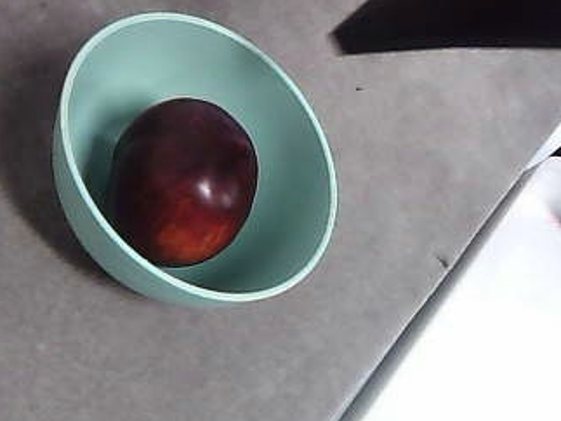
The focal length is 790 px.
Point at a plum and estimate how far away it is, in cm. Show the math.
Pixel: (183, 180)
Endpoints: (125, 131), (239, 232)
Span in pixels = sqrt((239 - 125)^2 + (232 - 131)^2) = 152 px
Actual span ≈ 6.0 cm
Distance from the camera = focal length * actual span / span in pixels = 790 * 6.0 / 152 = 31.2 cm
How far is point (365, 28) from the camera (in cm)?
28.9
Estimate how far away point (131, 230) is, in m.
0.31
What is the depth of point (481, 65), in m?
0.50
